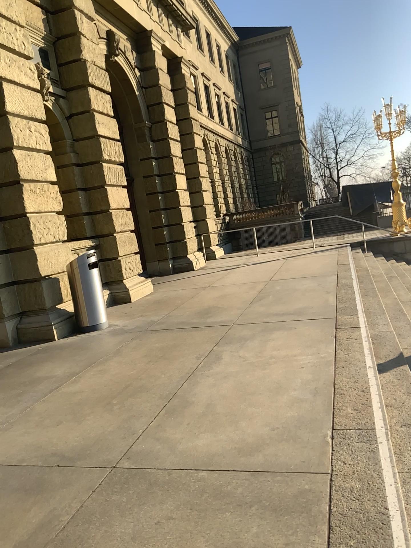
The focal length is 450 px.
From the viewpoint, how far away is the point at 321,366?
418 cm

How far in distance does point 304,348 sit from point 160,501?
256 centimetres

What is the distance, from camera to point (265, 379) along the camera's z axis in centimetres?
406

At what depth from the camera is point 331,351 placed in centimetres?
451

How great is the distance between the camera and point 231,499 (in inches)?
96.6

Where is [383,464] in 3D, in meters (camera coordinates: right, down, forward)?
(1.01, 1.11, 2.56)

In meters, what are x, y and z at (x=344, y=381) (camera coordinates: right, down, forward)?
(1.15, 0.93, 3.72)

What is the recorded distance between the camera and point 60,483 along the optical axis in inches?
112

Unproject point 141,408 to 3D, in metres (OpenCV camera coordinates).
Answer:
(-0.53, 1.18, 3.80)

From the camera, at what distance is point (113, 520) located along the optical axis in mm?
2414

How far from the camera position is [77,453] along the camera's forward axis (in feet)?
10.4

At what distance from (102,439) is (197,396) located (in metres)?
0.88

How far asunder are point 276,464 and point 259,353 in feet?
6.80

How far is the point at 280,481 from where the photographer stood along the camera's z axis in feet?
8.33

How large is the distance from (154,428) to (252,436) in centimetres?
78

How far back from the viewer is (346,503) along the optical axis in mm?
2291
